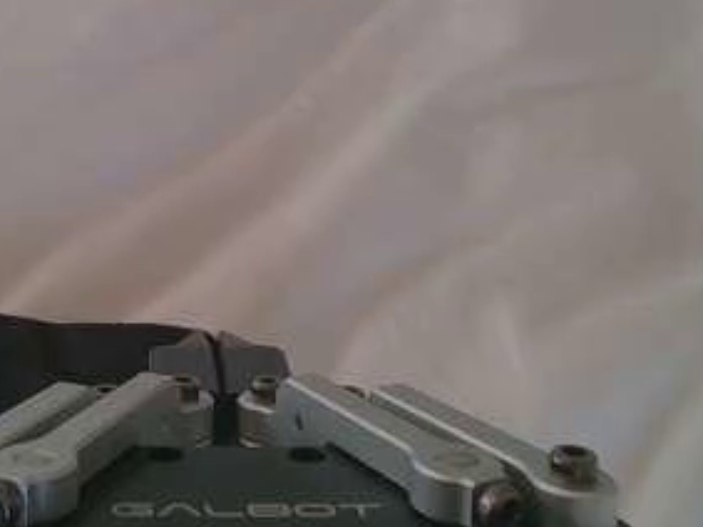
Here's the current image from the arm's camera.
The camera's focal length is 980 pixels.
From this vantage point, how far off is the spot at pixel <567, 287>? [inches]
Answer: 13.2
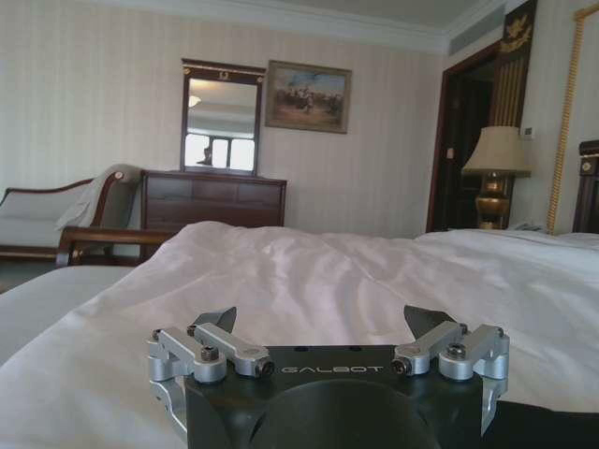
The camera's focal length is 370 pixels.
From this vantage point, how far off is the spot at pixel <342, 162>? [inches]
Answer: 143.8
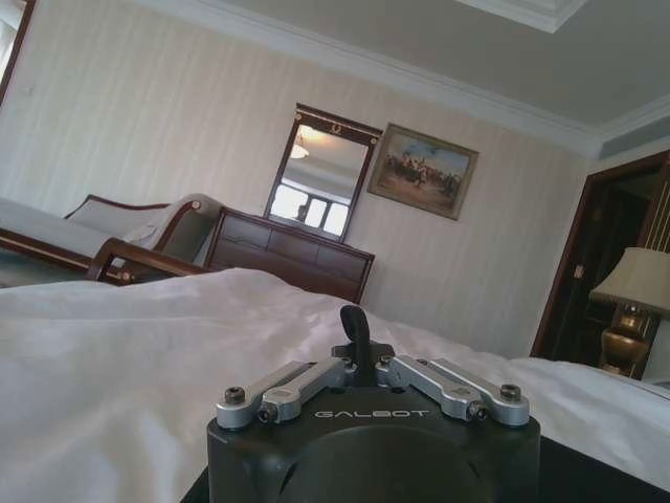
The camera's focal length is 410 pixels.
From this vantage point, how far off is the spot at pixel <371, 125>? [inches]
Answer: 136.5
